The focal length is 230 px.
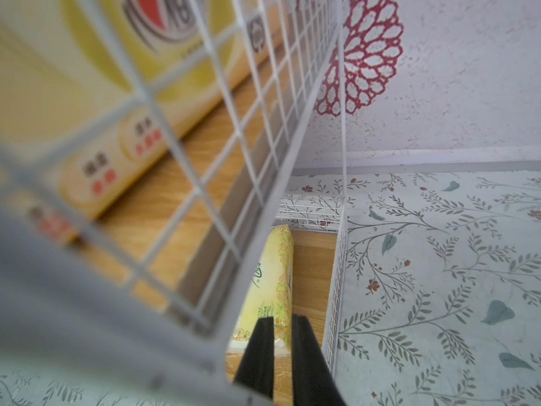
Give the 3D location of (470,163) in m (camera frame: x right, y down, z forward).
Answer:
(0.327, -0.060, 0.350)

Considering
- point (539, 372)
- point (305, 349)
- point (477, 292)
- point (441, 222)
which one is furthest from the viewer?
point (441, 222)

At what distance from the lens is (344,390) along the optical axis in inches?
8.56

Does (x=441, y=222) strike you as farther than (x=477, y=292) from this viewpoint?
Yes

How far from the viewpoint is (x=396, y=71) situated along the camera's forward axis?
0.31 meters

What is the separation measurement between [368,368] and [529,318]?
163 mm

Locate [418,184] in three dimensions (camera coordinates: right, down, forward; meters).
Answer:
(0.232, -0.028, 0.340)

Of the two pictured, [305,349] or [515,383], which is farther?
[515,383]

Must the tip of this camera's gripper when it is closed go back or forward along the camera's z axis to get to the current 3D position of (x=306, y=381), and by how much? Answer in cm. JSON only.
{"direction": "back", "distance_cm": 3.5}

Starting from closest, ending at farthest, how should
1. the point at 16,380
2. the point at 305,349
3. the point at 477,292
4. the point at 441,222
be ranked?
the point at 305,349 < the point at 477,292 < the point at 441,222 < the point at 16,380

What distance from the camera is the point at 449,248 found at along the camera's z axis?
269 millimetres

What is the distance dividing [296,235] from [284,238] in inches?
2.80

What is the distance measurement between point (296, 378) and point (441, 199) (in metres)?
0.35

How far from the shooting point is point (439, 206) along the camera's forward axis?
30.9cm

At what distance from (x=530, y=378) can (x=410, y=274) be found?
11.4 centimetres

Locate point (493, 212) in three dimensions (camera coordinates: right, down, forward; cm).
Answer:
(29.3, 1.2, 28.0)

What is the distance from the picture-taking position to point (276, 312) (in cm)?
22.2

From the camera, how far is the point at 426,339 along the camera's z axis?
22.2cm

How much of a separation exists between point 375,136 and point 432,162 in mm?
103

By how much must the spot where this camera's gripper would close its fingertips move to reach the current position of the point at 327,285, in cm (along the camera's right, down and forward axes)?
(6.4, 4.4, 17.9)

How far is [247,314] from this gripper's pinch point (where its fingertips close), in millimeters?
143

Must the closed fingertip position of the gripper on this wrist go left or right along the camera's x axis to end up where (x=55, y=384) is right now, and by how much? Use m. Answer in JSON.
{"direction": "left", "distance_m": 0.277}

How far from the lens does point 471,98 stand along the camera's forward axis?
1.019 ft

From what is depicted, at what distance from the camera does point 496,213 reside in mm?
279

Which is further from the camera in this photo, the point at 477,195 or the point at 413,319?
the point at 477,195

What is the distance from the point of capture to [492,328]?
0.21 m
